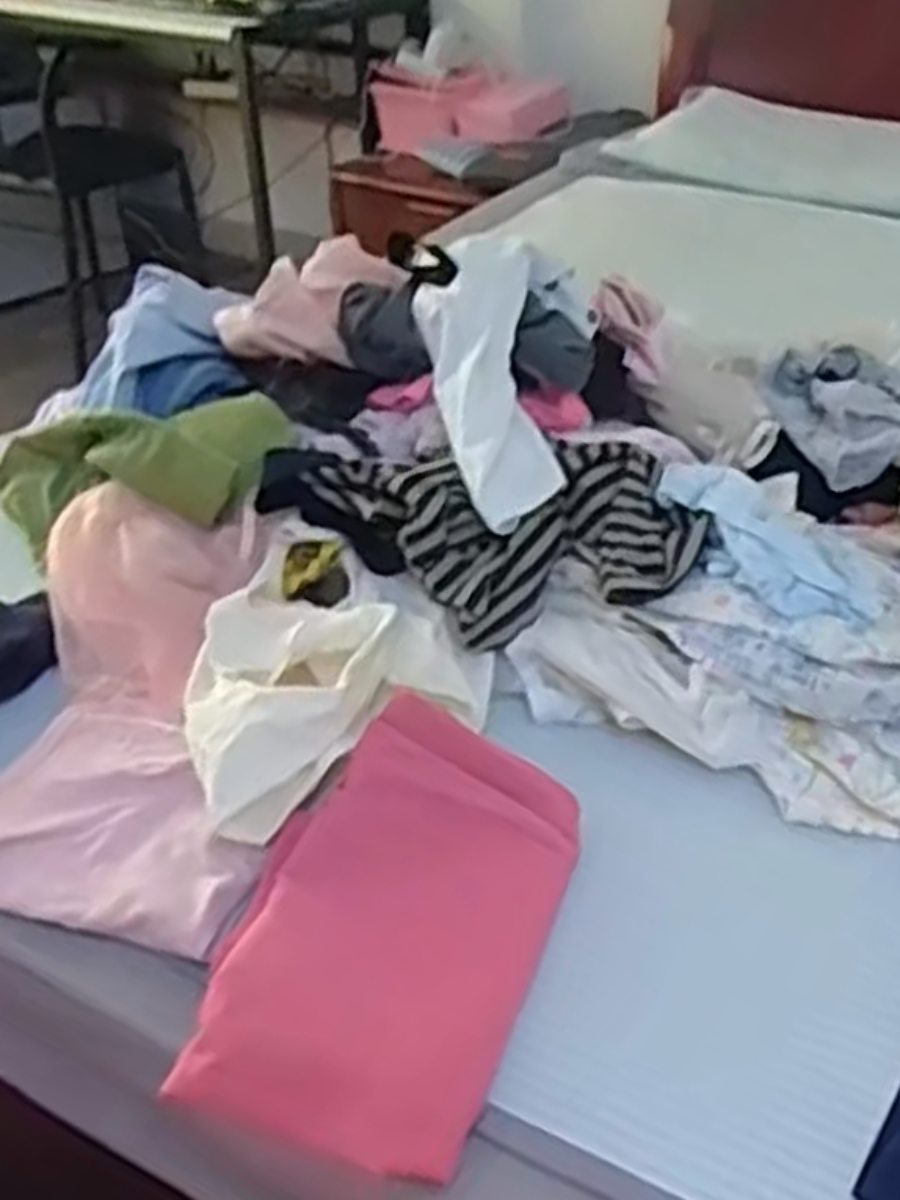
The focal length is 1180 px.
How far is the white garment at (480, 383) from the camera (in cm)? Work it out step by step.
Edges: (475, 235), (501, 534)
Real size ≈ 24.0 cm
Size in the image = sqrt((501 - 475)^2 + (534 - 235)^2) = 300 px
Depth = focal length * real size / size in the image = 1180 * 24.0 / 300 = 94.4 cm
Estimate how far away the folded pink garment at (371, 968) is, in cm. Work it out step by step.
Edges: (474, 730), (302, 1147)
Real size ≈ 25.4 cm
Size in the image = sqrt((474 - 302)^2 + (1147 - 730)^2) = 451 px
Depth = focal length * real size / size in the image = 1180 * 25.4 / 451 = 66.5 cm
